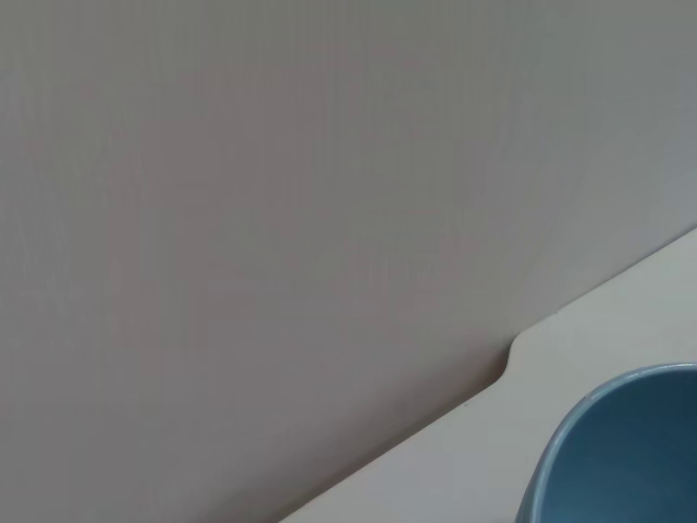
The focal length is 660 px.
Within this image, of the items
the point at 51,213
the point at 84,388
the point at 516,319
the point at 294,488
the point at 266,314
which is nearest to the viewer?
the point at 51,213

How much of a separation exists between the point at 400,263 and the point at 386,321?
0.037 m

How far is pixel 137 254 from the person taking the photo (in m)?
0.260

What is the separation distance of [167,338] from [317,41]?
0.456 feet

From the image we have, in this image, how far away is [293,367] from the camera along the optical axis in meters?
0.344

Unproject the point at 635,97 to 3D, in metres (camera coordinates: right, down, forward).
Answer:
(0.197, -0.112, 0.450)

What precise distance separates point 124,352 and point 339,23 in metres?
0.161

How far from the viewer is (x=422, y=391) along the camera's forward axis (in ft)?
1.419

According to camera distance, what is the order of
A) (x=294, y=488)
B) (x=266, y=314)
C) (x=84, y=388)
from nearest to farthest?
(x=84, y=388)
(x=266, y=314)
(x=294, y=488)

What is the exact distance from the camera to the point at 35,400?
259mm

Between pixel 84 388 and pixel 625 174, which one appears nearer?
pixel 84 388

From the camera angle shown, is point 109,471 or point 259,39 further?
point 109,471

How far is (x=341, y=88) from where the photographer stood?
0.288 m

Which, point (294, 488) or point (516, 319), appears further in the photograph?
point (516, 319)

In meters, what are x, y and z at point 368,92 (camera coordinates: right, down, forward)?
(0.012, -0.077, 0.298)

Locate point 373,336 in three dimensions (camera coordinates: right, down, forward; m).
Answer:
(0.018, 0.041, 0.376)

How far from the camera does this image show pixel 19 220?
0.226 metres

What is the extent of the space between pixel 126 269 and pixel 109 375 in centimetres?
4.8

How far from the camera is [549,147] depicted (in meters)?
0.409

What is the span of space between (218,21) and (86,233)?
90mm

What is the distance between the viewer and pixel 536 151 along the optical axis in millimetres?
402

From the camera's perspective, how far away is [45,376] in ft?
0.845

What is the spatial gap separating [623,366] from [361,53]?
0.293 meters
